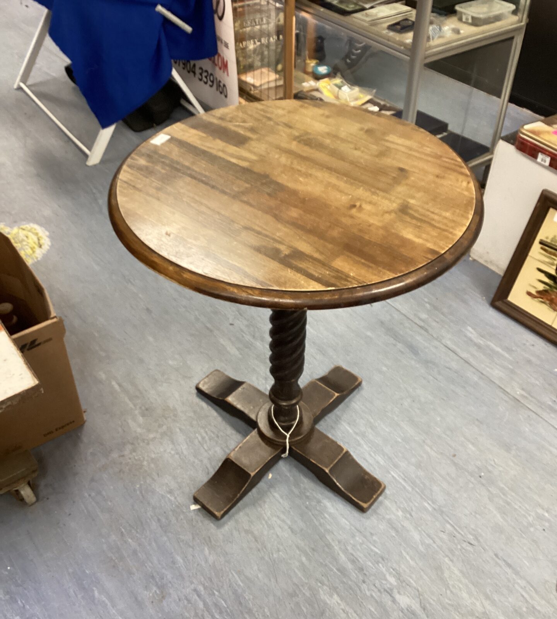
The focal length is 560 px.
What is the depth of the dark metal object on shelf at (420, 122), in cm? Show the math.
Endpoints: (399, 110), (447, 133)
Real span ≈ 21.3 cm
Span in pixels = √((447 − 399)² + (133 − 110)²) = 53 px
Depth = focal length × real span / span in pixels = 560 × 21.3 / 53 = 225.1 cm
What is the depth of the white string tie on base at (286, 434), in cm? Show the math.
Endpoints: (298, 405), (283, 458)
Real span ≈ 13.7 cm
Span in pixels = √((298 − 283)² + (458 − 405)²) = 55 px
Depth = focal length × real span / span in pixels = 560 × 13.7 / 55 = 139.5 cm
